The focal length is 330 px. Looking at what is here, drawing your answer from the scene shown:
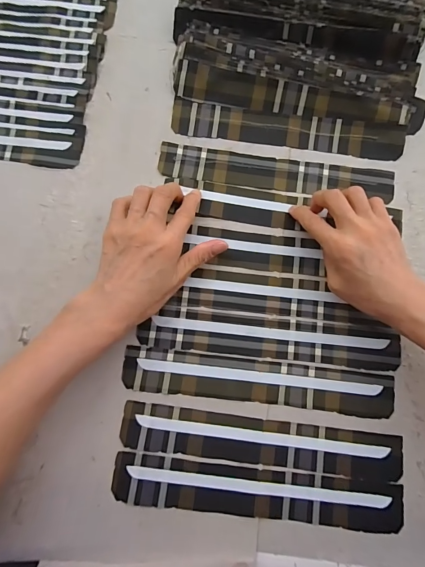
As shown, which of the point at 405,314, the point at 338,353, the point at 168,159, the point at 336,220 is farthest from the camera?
the point at 168,159

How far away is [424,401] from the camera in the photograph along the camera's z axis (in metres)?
0.323

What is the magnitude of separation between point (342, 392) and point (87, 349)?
237 millimetres

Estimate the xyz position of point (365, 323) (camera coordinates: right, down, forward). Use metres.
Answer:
(0.155, 0.039, 0.332)

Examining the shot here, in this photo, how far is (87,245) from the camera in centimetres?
35.8

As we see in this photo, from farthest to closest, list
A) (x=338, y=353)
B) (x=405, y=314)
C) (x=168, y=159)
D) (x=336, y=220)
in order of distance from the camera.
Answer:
(x=168, y=159), (x=338, y=353), (x=336, y=220), (x=405, y=314)

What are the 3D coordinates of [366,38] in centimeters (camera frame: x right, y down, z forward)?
(17.3, -27.6, 34.0)

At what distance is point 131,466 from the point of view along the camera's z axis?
0.326 m

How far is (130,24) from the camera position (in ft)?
1.281

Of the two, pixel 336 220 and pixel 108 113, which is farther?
pixel 108 113

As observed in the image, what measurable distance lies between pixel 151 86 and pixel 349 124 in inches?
9.21

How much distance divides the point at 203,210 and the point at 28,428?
0.244 m

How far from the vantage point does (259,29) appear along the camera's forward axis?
35.9 centimetres

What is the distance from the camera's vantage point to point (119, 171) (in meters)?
0.369

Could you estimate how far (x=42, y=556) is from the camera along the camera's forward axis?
12.65 inches

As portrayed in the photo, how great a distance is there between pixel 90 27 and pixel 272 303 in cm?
39.7

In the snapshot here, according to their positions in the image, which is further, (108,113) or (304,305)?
(108,113)

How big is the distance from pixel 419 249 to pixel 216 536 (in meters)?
0.335

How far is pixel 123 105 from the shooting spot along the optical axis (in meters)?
0.377

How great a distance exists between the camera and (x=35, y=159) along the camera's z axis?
0.372 metres

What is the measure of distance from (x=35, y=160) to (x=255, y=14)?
0.983ft

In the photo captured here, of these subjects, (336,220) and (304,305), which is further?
(304,305)

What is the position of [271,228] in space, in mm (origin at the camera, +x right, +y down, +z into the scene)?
(65, -60, 351)
